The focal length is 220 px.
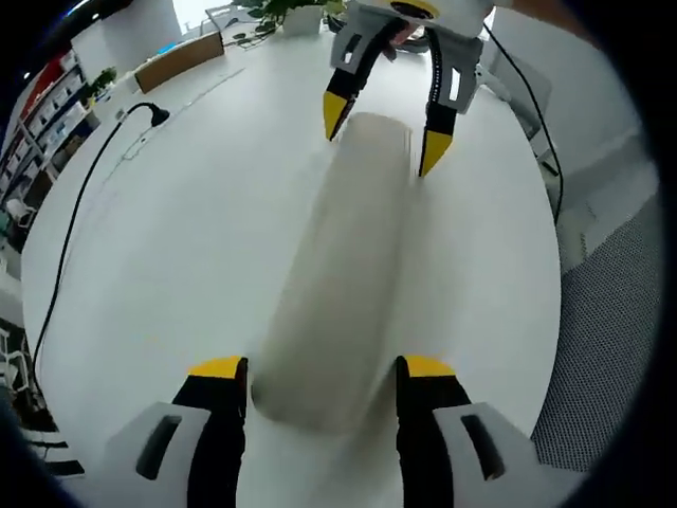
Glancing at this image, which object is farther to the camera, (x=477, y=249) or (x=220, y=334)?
(x=477, y=249)

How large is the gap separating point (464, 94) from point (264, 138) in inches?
7.43

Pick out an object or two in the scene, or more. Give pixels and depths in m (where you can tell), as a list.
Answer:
- plant (286, 8)
- round white table (180, 243): 0.152 m
- wooden box (180, 58)
- plug (159, 115)

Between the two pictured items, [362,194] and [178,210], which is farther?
[178,210]

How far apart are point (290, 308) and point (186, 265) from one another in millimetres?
91

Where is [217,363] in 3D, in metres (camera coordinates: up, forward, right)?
(-0.052, 0.091, -0.055)

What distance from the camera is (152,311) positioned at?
0.128 metres

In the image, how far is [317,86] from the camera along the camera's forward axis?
25.5 cm

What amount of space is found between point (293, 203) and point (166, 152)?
0.671 feet

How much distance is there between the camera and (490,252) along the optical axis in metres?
0.150

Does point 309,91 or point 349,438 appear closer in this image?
point 349,438

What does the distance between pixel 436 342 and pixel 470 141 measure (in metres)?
0.243

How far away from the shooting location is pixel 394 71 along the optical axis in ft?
0.986

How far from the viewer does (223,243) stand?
0.496 feet

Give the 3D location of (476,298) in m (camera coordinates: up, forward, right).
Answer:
(-0.031, 0.135, 0.106)

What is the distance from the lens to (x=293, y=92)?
0.246 m

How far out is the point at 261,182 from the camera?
17.4cm

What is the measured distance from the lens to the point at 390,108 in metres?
0.230
